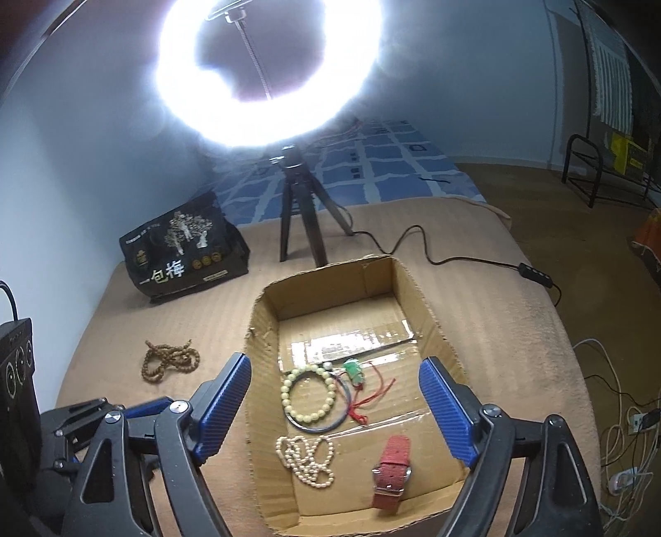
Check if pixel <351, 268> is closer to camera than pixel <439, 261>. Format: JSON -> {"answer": true}
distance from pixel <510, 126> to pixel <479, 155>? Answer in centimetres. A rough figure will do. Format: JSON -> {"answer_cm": 35}
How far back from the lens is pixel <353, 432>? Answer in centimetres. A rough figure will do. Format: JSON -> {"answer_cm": 21}
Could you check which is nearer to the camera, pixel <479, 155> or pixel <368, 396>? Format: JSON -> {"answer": "pixel <368, 396>"}
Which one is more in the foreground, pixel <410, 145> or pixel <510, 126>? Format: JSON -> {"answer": "pixel <410, 145>"}
